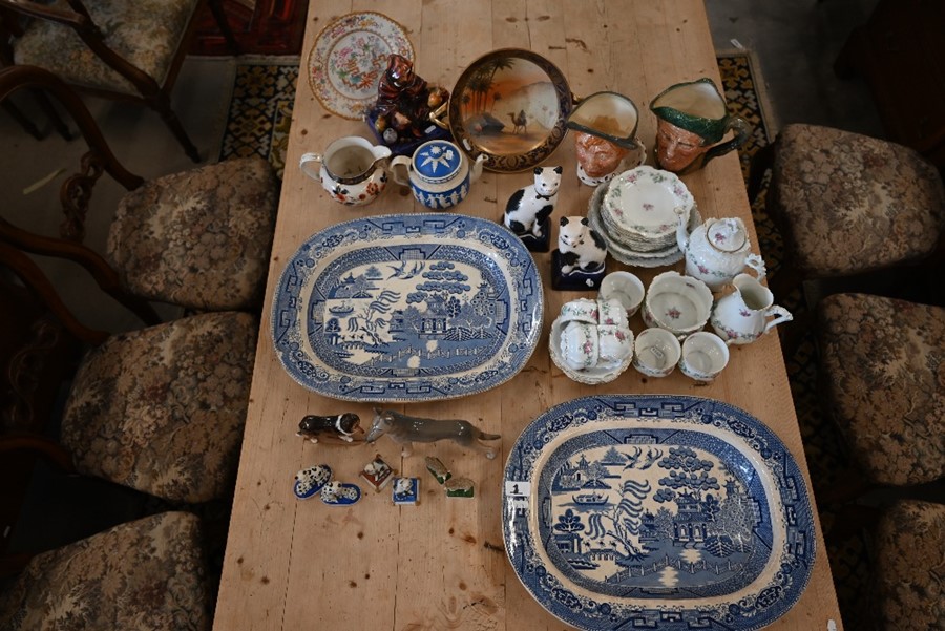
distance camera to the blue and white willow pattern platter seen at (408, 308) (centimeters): 119
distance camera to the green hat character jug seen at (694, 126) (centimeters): 114
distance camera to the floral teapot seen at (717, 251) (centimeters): 109
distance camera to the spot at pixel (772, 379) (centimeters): 112
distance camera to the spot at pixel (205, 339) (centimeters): 136
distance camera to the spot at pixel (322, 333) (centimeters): 117
